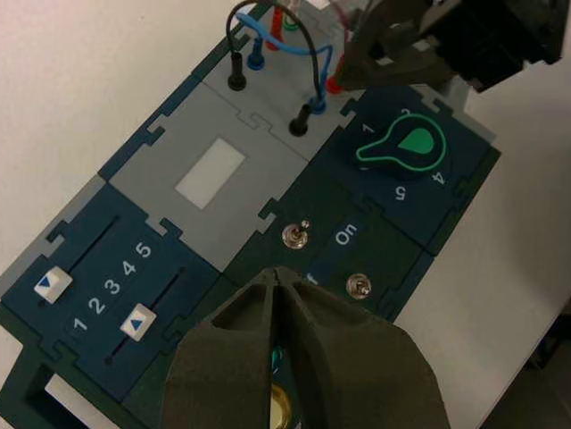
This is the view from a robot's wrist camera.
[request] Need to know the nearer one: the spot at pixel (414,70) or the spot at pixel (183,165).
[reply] the spot at pixel (414,70)
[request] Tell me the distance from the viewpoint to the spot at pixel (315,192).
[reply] 10.8 inches
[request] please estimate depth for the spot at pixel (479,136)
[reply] 12.0 inches
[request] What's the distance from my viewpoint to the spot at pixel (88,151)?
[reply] 13.5 inches
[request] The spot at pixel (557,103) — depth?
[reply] 13.5 inches
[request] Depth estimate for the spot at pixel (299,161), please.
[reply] 10.9 inches
